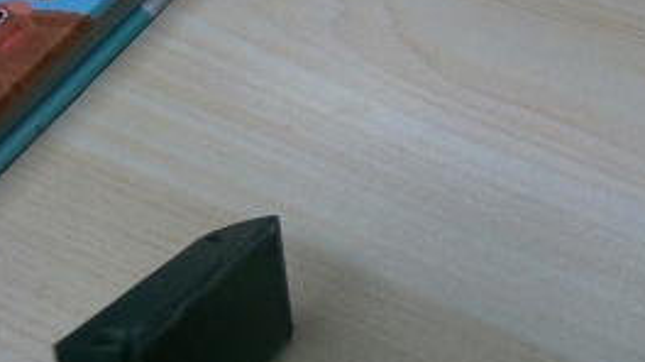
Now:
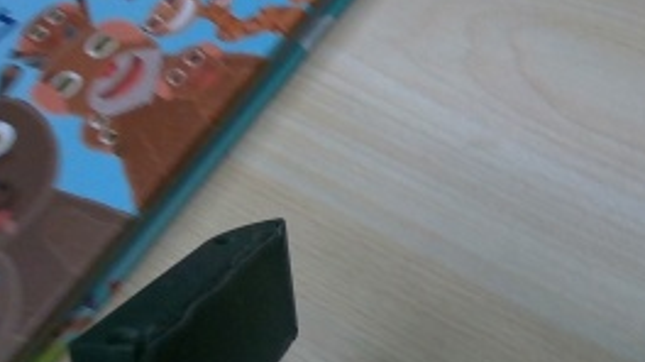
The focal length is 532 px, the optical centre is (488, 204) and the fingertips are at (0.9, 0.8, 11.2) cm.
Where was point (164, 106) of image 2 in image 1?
out of view
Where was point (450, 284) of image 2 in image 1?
[316, 265]
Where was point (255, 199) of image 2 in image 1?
[77, 182]
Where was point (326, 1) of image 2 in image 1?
out of view
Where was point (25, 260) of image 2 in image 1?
out of view
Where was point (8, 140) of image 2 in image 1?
out of view
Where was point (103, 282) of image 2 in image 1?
out of view
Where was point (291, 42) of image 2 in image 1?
[127, 2]
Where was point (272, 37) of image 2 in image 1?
out of view
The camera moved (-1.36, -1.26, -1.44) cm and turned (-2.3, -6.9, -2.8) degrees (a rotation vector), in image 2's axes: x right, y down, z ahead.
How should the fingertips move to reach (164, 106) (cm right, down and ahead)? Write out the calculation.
Match in image 1: out of view, so can't triangulate
Depth ≈ 13.9 cm
Right of the camera = (x - centre x) · depth / focal length = (164 - 488) · 13.9 / 532 = -8.5 cm
Down from the camera = (y - centre y) · depth / focal length = (106 - 204) · 13.9 / 532 = -2.6 cm
Offset = (right, down, depth) - fingertips = (-8.5, -2.6, 13.9) - (0.9, 0.8, 11.2) = (-9.4, -3.4, 2.7) cm
Between the fingers? no
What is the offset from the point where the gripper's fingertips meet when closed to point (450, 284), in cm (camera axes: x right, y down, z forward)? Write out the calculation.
Match in image 1: (316, 265)
Lens distortion: small
Corrected for the turn = (316, 265) rotated by (2.3, 6.9, 2.8) degrees = (383, 235)
Disparity in x = 383 - 450 = -67 px
Pixels from centre = 383 - 488 = -105 px
Depth = (focal length · move right - pixels from centre · move ahead) / disparity = (532 · (-1.36) - (-105) · (-1.44)) / (-67) = (-723.52 - 151.2) / (-67) = -874.72 / (-67) = 13.1 cm
Right of the camera = (x - centre x) · depth / focal length = (450 - 488) · 13.1 / 532 = -0.9 cm
Down from the camera = (y - centre y) · depth / focal length = (284 - 204) · 13.1 / 532 = 2.0 cm
Offset = (right, down, depth) - fingertips = (-0.9, 2.0, 13.1) - (0.9, 0.8, 11.2) = (-1.8, 1.2, 1.9) cm
Between the fingers? maybe
